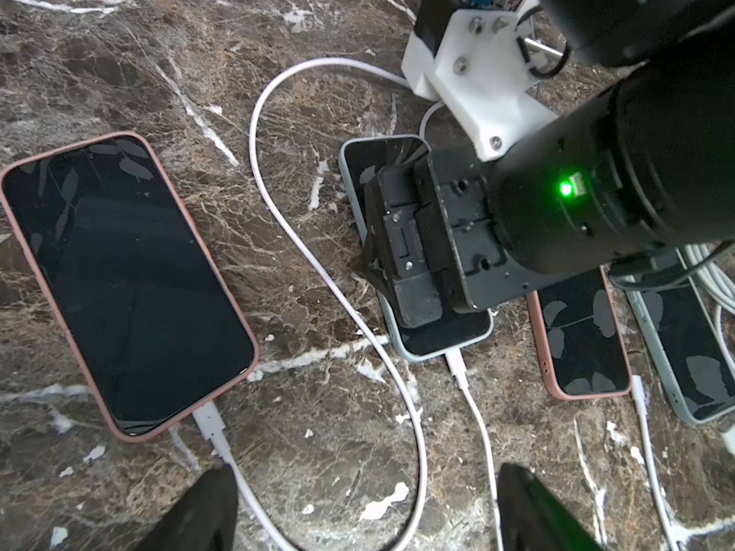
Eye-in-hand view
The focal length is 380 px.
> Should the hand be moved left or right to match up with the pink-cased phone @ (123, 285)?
Left.
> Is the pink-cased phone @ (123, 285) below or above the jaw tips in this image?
Above.
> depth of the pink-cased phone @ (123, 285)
19.6cm.
